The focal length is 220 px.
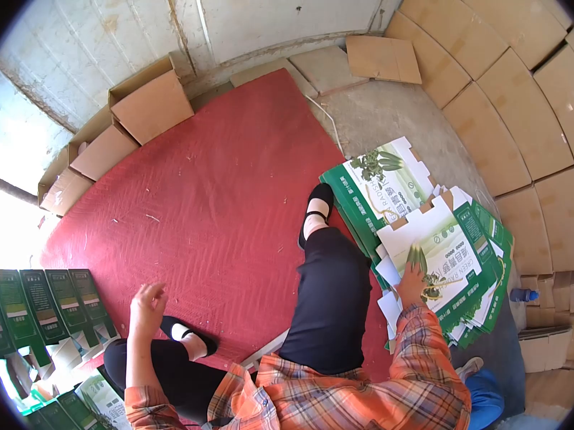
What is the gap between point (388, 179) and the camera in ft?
2.551

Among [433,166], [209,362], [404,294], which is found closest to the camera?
[404,294]

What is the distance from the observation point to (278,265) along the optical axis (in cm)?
72.9

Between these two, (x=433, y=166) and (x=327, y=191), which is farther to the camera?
(x=433, y=166)

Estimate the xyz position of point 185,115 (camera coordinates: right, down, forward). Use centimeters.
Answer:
(-39.6, -37.9, 72.1)

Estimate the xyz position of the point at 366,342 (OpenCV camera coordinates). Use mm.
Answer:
(286, 470, 669)

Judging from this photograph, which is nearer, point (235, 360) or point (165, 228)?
point (235, 360)

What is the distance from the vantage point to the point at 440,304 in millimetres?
572

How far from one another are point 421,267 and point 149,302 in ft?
2.597

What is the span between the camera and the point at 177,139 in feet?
2.464

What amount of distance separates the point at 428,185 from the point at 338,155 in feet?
1.353

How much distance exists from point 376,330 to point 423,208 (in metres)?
0.497

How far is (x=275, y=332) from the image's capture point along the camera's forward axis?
0.688 metres

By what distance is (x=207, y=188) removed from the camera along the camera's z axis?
0.765m

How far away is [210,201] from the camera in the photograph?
75.5 cm

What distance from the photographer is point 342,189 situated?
2.505ft

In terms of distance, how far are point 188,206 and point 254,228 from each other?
26.1cm

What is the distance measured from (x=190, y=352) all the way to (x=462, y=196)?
1.151 meters

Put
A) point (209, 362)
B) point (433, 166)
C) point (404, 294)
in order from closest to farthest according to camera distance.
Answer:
point (404, 294) < point (209, 362) < point (433, 166)

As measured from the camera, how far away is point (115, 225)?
703mm

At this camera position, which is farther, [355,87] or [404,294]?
[355,87]

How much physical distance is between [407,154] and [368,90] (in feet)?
1.254

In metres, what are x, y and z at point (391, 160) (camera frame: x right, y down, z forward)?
(0.423, -0.221, 0.800)
